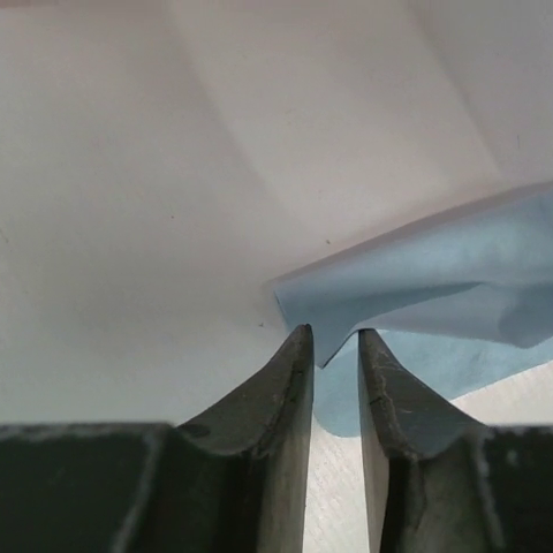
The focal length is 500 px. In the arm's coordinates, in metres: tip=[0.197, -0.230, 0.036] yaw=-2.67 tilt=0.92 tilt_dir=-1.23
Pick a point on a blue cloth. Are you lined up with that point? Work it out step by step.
Blue cloth: pixel (485, 288)
Spot straight below the gripper: (322, 332)
Gap right in the image ≈ 0.060 m
Gap up in the image ≈ 0.015 m
Image right, in the arm's axes = (cos(yaw), sin(yaw)) = (cos(-2.67), sin(-2.67)) = (-0.891, -0.454)
Image up, in the arm's axes = (-sin(yaw), cos(yaw)) = (0.454, -0.891)
Move = gap right · image right + gap up · image up = 0.060 · (-0.891, -0.454) + 0.015 · (0.454, -0.891) = (-0.047, -0.041) m
New position = tip + move = (0.197, -0.230) + (-0.047, -0.041) = (0.150, -0.271) m
Distance to move = √((-0.047)² + (-0.041)²) = 0.062 m
Lined up (within 0.02 m)? 0.062 ≥ 0.02, so no
